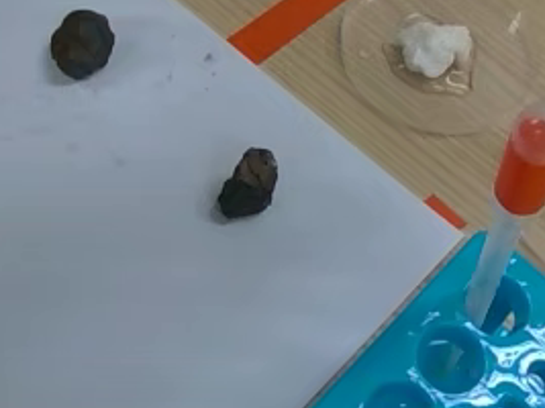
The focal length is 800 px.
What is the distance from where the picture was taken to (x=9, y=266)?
0.306 meters

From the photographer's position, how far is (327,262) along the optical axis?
311 mm

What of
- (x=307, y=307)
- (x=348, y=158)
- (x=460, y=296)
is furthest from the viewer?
(x=348, y=158)

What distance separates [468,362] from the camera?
270 mm

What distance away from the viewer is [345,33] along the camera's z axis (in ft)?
1.203

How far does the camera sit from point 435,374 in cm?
27.1

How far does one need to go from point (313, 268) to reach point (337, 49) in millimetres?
109

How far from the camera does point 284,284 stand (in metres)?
0.306

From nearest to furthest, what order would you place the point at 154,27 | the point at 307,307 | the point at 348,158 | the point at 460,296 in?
the point at 460,296, the point at 307,307, the point at 348,158, the point at 154,27

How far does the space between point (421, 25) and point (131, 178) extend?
5.69 inches

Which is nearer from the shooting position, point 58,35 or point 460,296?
point 460,296

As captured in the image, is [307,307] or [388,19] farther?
[388,19]

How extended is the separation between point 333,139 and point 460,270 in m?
0.084

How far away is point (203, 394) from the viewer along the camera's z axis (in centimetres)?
28.5

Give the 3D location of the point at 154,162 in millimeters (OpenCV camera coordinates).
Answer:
(-47, -17, 329)

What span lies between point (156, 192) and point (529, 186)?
18.8 cm

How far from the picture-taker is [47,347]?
291mm

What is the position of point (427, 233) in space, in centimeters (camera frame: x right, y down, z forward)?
(6.3, 1.2, 31.9)

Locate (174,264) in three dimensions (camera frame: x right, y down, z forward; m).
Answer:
(-0.036, 0.022, 0.308)

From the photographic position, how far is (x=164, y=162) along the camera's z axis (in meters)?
0.329

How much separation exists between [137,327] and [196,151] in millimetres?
77

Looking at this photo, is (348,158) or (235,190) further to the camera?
(348,158)

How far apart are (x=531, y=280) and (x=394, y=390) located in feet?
0.195
